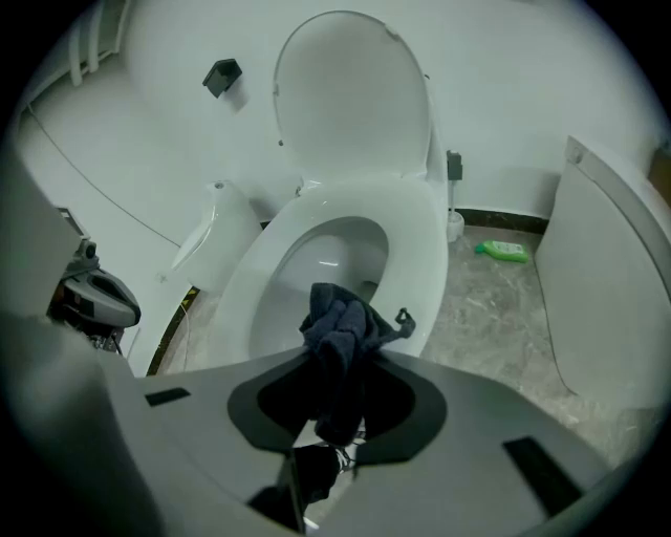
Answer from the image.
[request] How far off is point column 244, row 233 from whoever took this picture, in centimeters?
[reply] approximately 89.7 cm
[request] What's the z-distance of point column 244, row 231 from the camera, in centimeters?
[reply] approximately 89.5 cm
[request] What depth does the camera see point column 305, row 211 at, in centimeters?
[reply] approximately 34.0 cm
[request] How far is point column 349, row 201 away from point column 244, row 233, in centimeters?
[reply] approximately 85.1 cm
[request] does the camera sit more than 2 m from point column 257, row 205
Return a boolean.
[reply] false
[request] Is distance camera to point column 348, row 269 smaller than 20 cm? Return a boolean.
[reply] false
